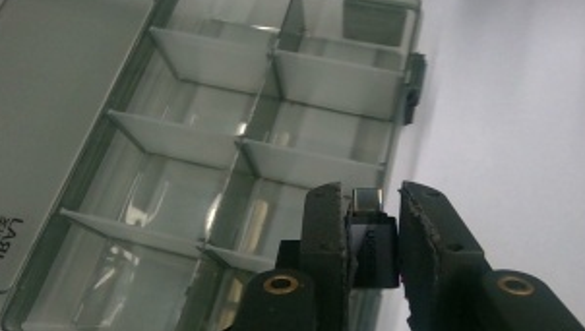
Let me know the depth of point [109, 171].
0.232 metres
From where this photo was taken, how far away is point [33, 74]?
0.263 metres
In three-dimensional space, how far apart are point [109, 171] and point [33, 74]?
0.083 metres
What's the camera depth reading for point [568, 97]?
0.227 metres
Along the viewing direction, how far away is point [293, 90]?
0.228 metres
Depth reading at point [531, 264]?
0.193 metres
